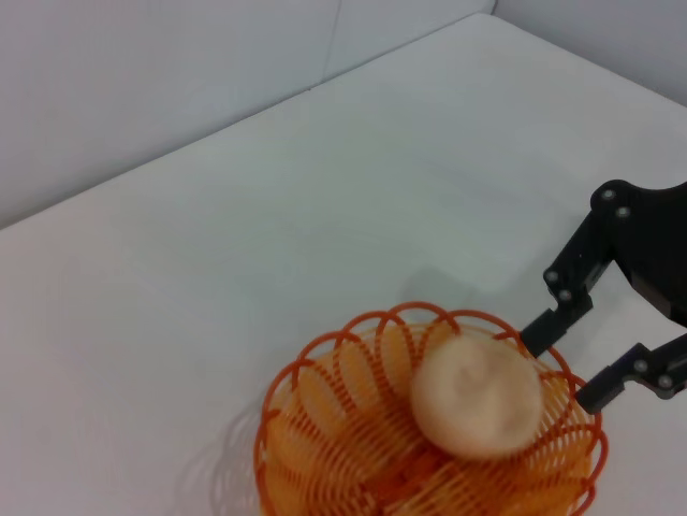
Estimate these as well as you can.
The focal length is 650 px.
Question: How far into the scene is the basket located at (x=323, y=429), counting from the camera in metres? Reply in plain English.
Answer: I'd say 0.323 metres.

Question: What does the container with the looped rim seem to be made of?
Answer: It seems to be made of woven plastic strands.

Question: depth of the pastry located at (x=478, y=393)
Answer in metres. Reply in plain English.
Answer: Depth: 0.307 metres.

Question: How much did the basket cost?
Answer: The photo can't show its price.

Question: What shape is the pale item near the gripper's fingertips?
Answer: It is roundish, like a bun.

